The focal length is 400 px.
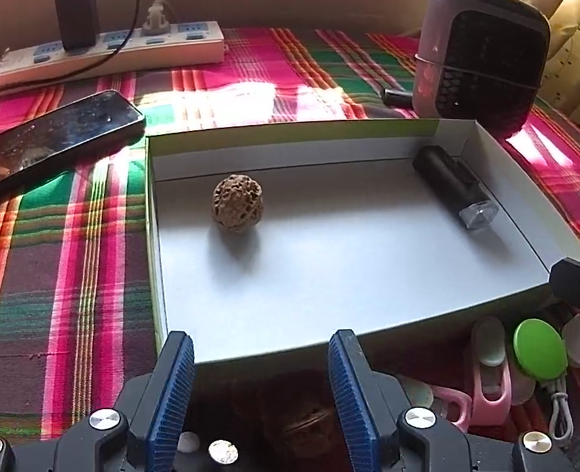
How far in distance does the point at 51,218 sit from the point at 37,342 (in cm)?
8.5

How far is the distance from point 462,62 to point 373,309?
0.702ft

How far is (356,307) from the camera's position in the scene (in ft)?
0.64

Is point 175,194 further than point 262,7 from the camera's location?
No

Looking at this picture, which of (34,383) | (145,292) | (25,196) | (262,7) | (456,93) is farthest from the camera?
(262,7)

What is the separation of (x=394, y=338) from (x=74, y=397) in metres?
0.14

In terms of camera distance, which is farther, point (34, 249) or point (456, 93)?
point (456, 93)

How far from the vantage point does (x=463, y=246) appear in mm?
232

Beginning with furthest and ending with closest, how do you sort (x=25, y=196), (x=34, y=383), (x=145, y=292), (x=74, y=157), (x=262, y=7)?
(x=262, y=7), (x=74, y=157), (x=25, y=196), (x=145, y=292), (x=34, y=383)

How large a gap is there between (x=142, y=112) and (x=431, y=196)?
232 millimetres

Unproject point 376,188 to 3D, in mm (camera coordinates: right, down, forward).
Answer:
(57, -31, 259)

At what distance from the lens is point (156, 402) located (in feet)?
0.27

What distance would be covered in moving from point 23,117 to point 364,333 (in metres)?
0.34

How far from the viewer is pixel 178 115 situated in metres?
0.30

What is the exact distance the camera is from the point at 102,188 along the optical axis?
9.23 inches

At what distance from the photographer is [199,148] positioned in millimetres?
233

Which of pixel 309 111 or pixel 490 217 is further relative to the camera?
pixel 309 111

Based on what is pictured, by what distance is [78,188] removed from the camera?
0.23 m

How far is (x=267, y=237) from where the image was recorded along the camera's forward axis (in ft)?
0.72

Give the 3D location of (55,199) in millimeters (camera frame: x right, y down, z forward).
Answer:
(-147, -23, 224)

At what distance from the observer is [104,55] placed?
0.34 m

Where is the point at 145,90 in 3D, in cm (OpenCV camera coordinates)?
(-12.8, -13.1, 32.9)

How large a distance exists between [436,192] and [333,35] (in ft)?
1.06
